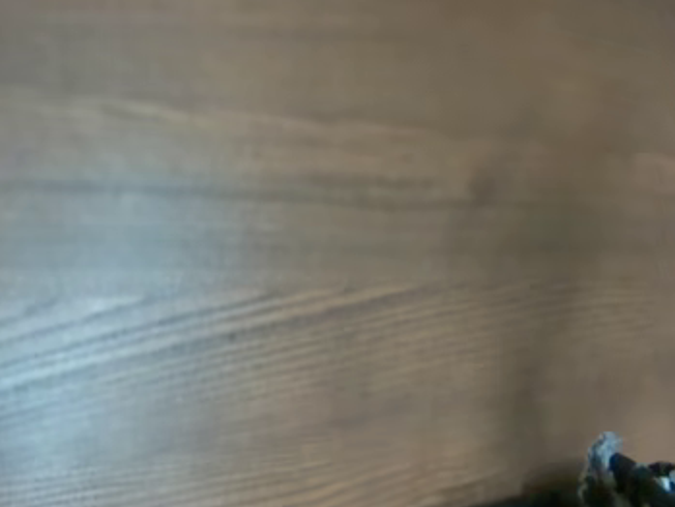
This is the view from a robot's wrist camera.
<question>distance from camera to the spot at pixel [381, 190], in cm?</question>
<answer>61.2cm</answer>
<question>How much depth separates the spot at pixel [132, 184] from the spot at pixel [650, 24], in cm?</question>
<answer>46.0cm</answer>
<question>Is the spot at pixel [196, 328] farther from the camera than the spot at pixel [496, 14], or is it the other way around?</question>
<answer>the spot at pixel [496, 14]</answer>
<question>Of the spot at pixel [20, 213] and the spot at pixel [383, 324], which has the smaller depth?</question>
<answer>the spot at pixel [20, 213]</answer>
